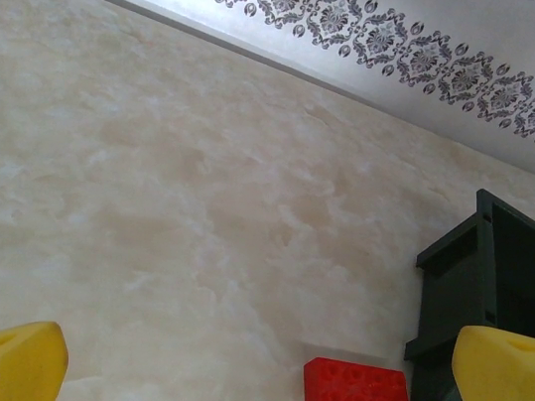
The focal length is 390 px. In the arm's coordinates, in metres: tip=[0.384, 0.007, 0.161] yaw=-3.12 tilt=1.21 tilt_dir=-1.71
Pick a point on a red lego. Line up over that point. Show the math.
Red lego: at (357, 393)
Spot straight below the gripper: below the picture
Offset right in the picture ≈ 0.115 m
Offset up in the picture ≈ 0.032 m
Picture right, in the arm's axes = (cos(yaw), sin(yaw)) = (cos(-3.12), sin(-3.12)) = (-1.000, -0.022)
Picture up, in the arm's axes = (-sin(yaw), cos(yaw)) = (0.022, -1.000)
Move = offset right · picture right + offset up · picture up = 0.115 · (-1.000, -0.022) + 0.032 · (0.022, -1.000) = (-0.114, -0.035) m
Target = tip + move = (0.384, 0.007) + (-0.114, -0.035) = (0.270, -0.028) m
Distance to move = √((-0.114)² + (-0.035)²) = 0.119 m
Lined up already (within 0.02 m)? 0.119 ≥ 0.02, so no
